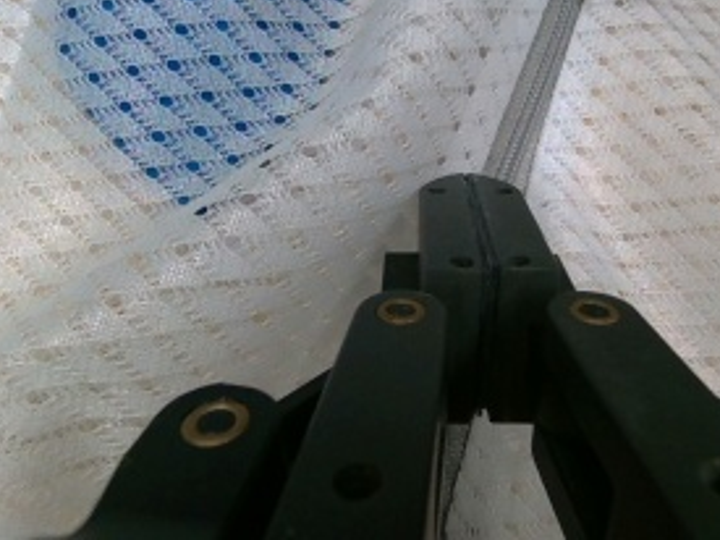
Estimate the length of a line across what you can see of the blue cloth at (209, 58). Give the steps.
Actual span ~ 4.8 cm
Edges: (61, 58), (331, 58)
Span in the image = 331 - 61 = 270 px
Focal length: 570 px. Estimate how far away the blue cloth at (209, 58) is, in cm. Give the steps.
Depth = focal length * actual span / span in the image = 570 * 4.8 / 270 = 10.1 cm
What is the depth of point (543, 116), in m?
0.112
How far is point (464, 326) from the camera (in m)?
0.075
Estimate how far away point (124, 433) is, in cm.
8.4
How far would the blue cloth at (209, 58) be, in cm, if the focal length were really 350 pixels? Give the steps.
Depth = focal length * actual span / span in the image = 350 * 4.8 / 270 = 6.2 cm
